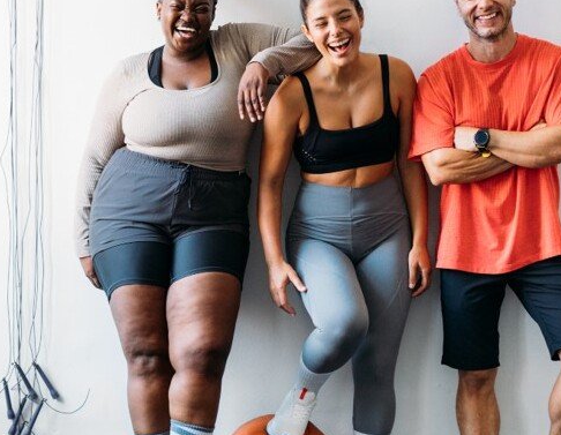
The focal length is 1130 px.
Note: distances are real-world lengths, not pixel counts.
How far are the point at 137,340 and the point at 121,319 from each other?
0.26 ft

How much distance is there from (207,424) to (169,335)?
28cm

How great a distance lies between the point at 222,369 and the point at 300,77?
867mm

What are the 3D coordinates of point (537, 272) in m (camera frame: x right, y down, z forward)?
(0.74, 0.16, 3.30)

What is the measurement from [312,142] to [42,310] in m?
1.03

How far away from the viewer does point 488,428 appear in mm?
3417

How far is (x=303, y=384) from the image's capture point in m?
3.28

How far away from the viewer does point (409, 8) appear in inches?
135

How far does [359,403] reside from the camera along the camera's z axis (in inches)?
133

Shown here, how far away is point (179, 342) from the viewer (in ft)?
10.3

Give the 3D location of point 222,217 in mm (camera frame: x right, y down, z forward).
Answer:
(-168, 0, 3248)

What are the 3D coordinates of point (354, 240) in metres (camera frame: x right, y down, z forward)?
(0.22, 0.07, 3.29)

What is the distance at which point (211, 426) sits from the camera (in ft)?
10.3

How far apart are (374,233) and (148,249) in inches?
26.0

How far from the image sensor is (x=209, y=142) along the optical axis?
321 centimetres

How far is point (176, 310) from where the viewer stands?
10.4ft

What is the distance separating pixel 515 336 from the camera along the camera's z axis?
11.5 ft

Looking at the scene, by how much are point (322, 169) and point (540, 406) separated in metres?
1.02
